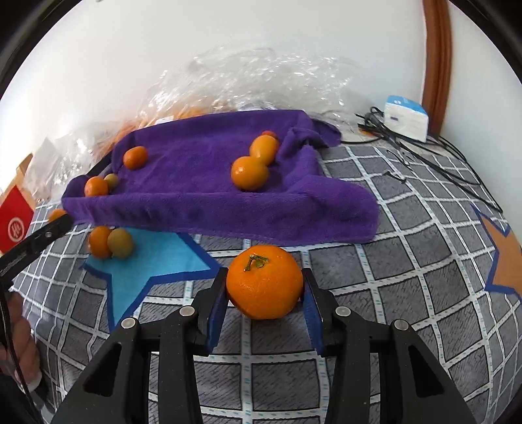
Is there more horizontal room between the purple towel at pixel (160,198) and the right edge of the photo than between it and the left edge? yes
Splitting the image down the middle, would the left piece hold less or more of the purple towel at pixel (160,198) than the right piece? more
